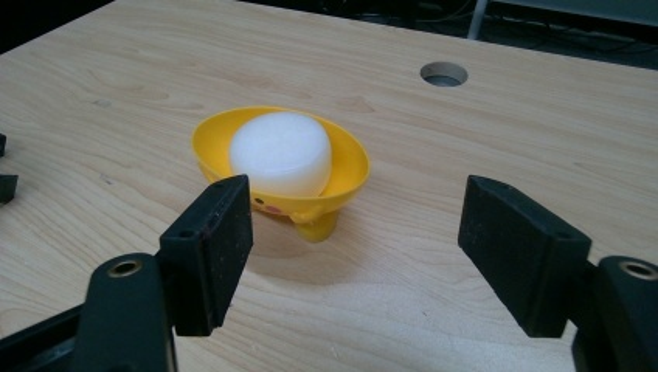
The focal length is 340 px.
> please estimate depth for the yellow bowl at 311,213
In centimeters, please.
20.0 cm
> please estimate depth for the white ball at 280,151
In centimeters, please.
20.3 cm
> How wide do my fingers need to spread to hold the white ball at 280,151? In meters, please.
0.061 m
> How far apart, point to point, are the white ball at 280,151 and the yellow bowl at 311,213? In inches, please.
1.6 in
